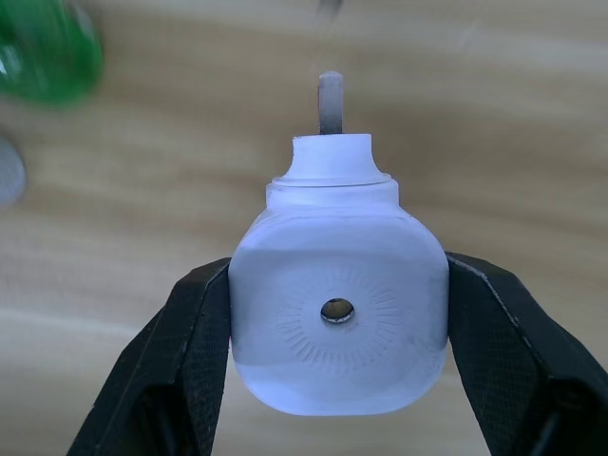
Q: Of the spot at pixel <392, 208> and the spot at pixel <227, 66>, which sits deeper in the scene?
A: It would be the spot at pixel <227, 66>.
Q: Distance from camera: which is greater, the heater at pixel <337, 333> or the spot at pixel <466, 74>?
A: The farther one is the spot at pixel <466, 74>.
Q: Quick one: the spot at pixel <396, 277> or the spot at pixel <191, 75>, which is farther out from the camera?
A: The farther one is the spot at pixel <191, 75>.
